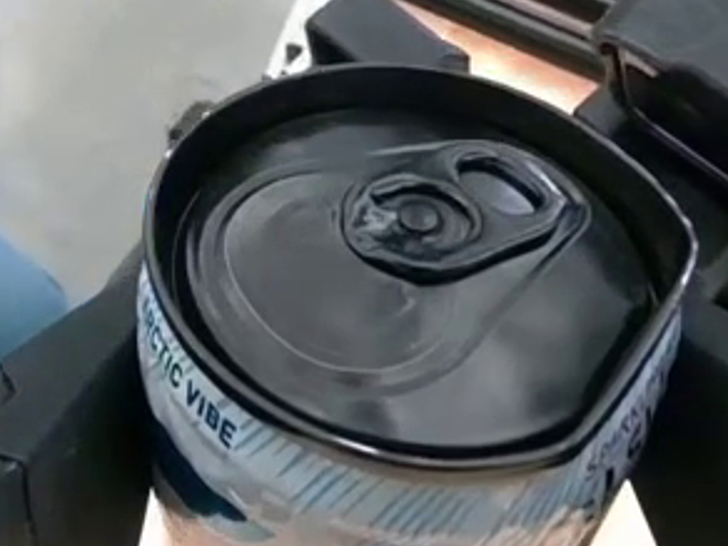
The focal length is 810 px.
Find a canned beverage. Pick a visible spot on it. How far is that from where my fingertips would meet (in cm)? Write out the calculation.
Where the fingertips would meet: at (393, 292), depth ≈ 10.9 cm
Canned beverage: at (417, 273), depth ≈ 8.1 cm
Ahead = object depth - fingertip depth = 8.1 - 10.9 = -2.8 cm
Right of the fingertips ≈ 0.0 cm
Down from the fingertips ≈ -0.7 cm
Straight-line distance = sqrt(ahead^2 + right^2 + down^2) = sqrt((-2.8)^2 + 0.0^2 + (-0.7)^2) = 2.9 cm
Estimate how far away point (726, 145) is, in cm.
11.7
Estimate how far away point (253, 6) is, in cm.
174.3
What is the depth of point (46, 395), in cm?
6.9
